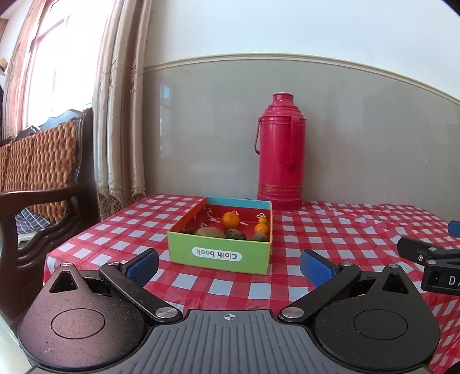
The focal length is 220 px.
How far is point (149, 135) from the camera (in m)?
0.82
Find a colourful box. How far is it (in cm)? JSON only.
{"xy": [241, 256], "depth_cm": 31.5}
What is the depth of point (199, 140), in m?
0.79
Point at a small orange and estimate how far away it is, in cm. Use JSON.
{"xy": [230, 220], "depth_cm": 46.5}
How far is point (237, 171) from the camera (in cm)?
78.6
